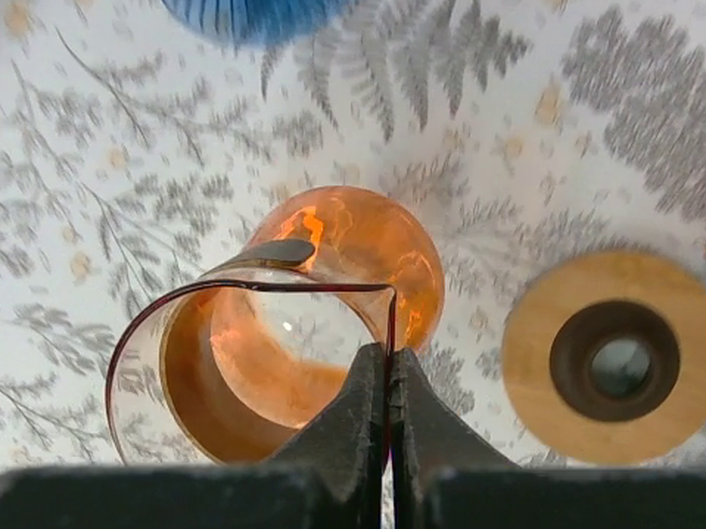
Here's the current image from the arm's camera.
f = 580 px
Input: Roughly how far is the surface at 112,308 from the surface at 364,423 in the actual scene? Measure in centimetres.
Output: approx. 29.8 cm
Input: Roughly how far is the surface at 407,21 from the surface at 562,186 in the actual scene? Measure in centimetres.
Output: approx. 12.0 cm
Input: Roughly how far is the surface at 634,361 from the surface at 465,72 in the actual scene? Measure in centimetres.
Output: approx. 17.9 cm
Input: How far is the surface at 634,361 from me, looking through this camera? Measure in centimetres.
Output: approx. 29.8 cm
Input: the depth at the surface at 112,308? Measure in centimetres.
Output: approx. 35.4 cm
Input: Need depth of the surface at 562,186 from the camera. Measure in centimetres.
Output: approx. 30.5 cm
